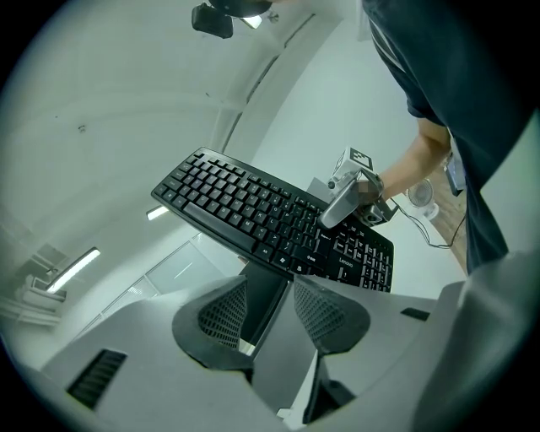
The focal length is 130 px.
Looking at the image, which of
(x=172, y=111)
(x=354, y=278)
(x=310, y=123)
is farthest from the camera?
(x=310, y=123)

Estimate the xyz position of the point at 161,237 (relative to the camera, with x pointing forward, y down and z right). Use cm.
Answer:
(224.8, 48.0, -231.4)

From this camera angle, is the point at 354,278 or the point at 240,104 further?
the point at 240,104

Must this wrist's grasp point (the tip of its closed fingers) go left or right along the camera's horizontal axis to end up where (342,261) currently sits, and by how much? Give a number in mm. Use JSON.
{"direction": "right", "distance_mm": 95}

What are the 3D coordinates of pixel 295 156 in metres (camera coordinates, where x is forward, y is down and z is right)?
(2.503, -1.231, 0.552)

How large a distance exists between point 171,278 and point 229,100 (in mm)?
3819

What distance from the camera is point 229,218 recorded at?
156 mm

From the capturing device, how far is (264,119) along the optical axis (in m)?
2.50

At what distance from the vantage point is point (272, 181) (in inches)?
7.87

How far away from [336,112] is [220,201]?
2861 millimetres

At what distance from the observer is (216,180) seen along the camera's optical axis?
0.18 metres

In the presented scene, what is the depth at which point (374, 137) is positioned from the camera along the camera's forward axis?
1685 millimetres

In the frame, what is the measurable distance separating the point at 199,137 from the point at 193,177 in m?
3.03

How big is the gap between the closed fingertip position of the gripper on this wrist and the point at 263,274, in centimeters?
62.1

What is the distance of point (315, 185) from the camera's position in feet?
3.76

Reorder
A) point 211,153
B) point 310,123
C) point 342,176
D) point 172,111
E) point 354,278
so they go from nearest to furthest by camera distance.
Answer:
point 354,278, point 211,153, point 342,176, point 172,111, point 310,123

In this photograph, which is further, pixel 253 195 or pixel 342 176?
pixel 342 176

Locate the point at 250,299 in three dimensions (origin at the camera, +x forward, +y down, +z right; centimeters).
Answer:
(54.9, 40.7, -9.3)

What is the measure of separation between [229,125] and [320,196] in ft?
10.29

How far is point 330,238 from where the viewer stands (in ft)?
0.57

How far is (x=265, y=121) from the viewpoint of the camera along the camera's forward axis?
251.3cm

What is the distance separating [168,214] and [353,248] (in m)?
3.62

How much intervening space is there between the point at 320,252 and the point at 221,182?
0.17 metres

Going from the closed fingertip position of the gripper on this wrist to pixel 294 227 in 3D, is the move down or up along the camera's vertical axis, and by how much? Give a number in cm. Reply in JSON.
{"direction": "up", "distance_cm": 3.7}

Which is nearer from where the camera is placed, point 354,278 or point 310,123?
point 354,278

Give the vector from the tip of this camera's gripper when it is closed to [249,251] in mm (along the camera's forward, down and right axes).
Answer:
(31, -12, -31)

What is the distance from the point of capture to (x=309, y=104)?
1985 mm
